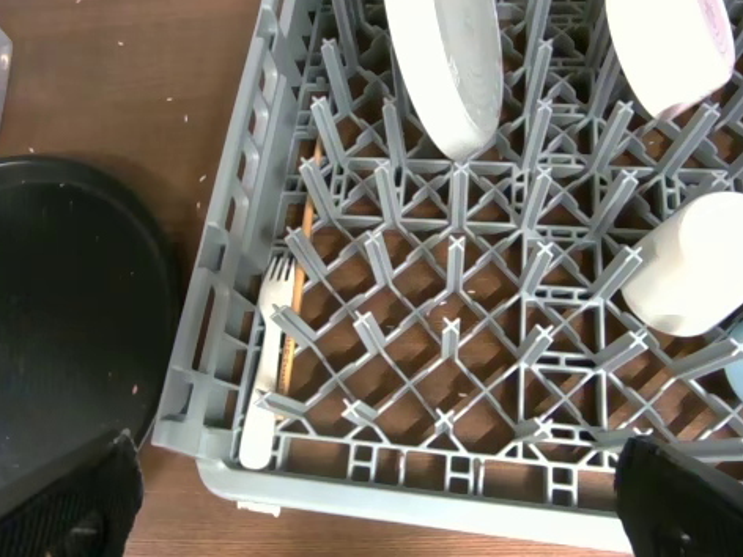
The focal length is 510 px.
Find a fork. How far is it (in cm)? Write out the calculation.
Location: (277, 284)
Opposite edges: (253, 467), (280, 257)
Size in the image = √((280 − 253)² + (467 − 257)²) = 212 px
Actual size ≈ 15.9 cm
Distance from the camera = focal length × actual size ÷ size in the image = 510 × 15.9 ÷ 212 = 38.2 cm
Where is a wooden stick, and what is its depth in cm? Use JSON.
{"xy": [309, 208], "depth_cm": 41.8}
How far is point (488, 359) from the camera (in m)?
0.383
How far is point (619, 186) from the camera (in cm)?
32.7
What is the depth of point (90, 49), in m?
0.553
